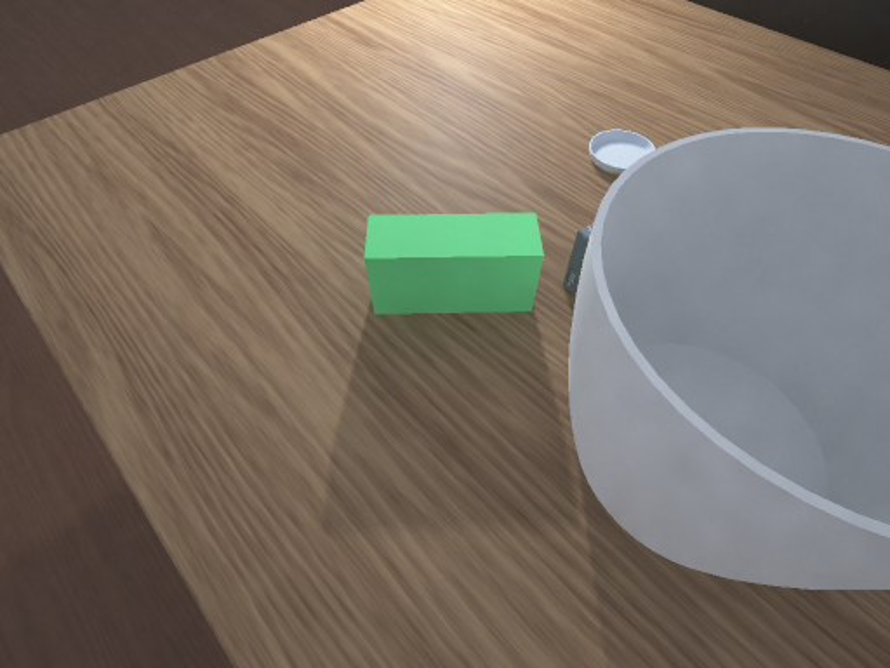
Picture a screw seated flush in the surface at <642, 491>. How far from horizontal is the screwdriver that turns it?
8°
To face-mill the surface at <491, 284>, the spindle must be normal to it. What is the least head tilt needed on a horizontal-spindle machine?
0°
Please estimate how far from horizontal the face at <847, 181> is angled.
88°
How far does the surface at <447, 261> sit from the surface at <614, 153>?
23.7 centimeters
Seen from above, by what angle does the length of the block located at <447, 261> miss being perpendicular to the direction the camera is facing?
1°
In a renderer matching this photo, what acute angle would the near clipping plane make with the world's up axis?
54°
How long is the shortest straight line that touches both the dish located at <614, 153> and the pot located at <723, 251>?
16.7 centimeters
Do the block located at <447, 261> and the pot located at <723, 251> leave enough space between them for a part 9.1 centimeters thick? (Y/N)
N
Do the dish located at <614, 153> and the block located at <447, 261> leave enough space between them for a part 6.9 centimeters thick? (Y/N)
Y
